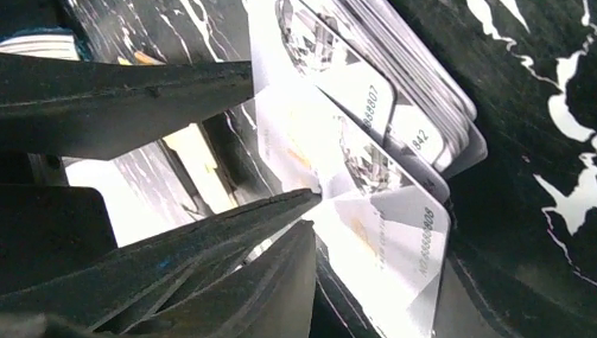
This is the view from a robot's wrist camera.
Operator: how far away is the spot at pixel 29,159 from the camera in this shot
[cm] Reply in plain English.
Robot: In this image, the depth of the spot at pixel 29,159 is roughly 18.5 cm.
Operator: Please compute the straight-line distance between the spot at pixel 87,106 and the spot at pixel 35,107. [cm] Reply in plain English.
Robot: Going straight from the spot at pixel 87,106 to the spot at pixel 35,107 covers 1.2 cm.
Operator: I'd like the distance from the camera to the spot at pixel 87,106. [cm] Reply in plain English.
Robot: The spot at pixel 87,106 sits 14.8 cm from the camera.
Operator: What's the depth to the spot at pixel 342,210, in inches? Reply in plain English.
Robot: Looking through the camera, the spot at pixel 342,210 is about 6.0 in away.
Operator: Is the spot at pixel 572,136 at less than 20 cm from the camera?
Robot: Yes
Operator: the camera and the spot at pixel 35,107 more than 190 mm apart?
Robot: No
